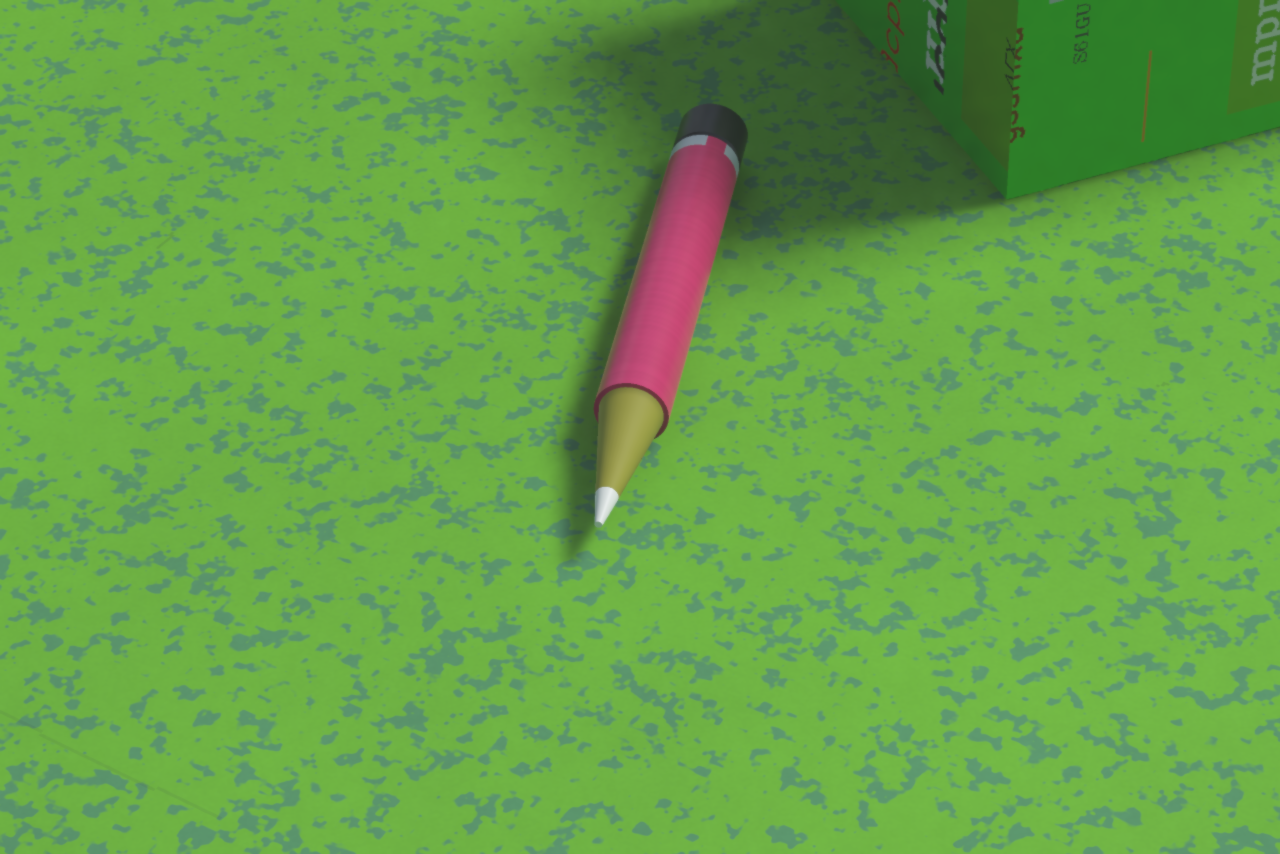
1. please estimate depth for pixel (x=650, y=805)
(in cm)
49.7 centimeters
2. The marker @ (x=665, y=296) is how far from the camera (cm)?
56.5 centimeters
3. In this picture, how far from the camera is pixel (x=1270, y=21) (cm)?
60.1 centimeters
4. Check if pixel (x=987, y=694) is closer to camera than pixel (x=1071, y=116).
yes
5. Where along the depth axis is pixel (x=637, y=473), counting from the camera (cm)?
55.0 centimeters
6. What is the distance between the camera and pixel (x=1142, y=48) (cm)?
59.3 centimeters
